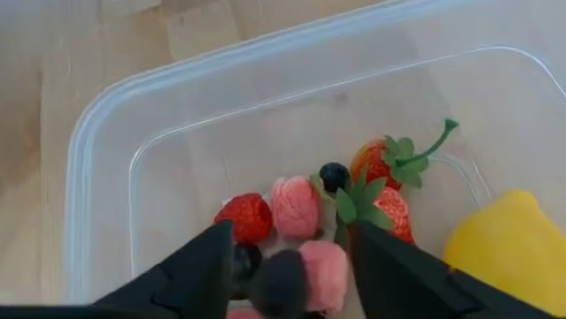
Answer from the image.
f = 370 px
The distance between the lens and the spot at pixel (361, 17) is 23.3cm.
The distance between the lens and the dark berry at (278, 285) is 14.3cm.
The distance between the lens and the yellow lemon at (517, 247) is 13.8cm.
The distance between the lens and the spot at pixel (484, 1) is 22.6cm.
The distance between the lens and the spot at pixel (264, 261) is 15.4cm.
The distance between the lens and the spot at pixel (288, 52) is 22.9cm.
